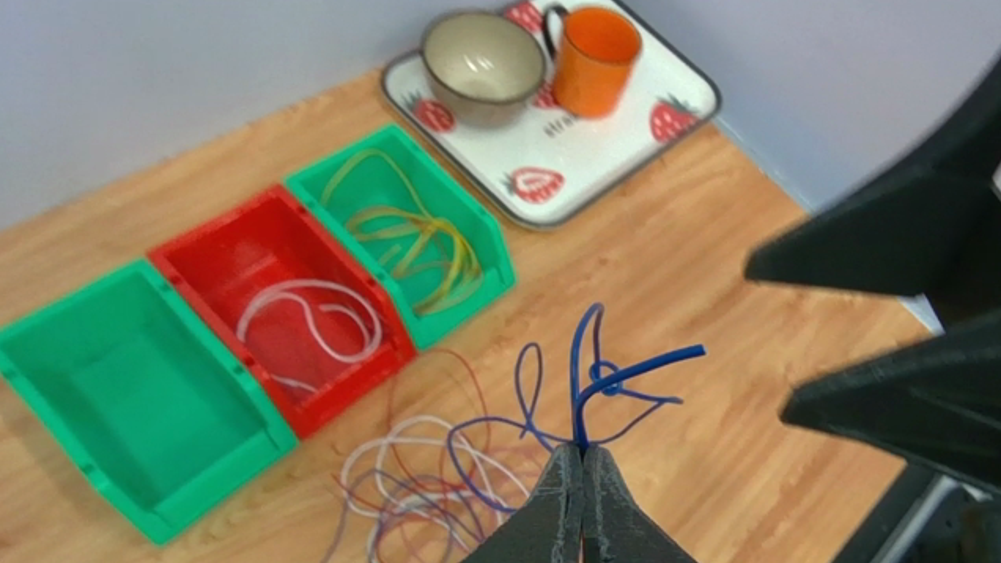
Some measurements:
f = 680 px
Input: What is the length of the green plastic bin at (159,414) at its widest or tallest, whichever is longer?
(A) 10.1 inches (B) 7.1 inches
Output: B
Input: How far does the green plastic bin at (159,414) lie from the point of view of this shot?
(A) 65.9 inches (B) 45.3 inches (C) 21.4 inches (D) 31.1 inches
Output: C
